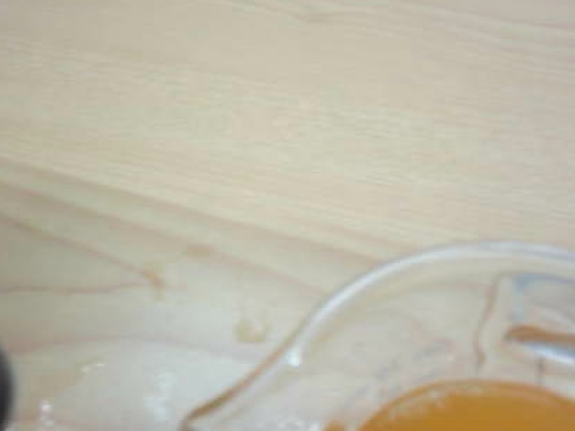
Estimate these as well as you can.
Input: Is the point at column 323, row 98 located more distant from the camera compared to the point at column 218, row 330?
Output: Yes.
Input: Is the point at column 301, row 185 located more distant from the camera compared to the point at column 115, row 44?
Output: No.
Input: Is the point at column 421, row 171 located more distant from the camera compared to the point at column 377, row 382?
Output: Yes.
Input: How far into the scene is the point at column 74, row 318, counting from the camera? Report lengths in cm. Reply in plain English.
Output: Around 14.5 centimetres.
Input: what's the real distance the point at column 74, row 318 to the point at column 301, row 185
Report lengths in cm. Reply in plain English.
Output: I get 7.0 centimetres.
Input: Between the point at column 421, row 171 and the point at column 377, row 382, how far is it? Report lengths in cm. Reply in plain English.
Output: Around 6.9 centimetres.
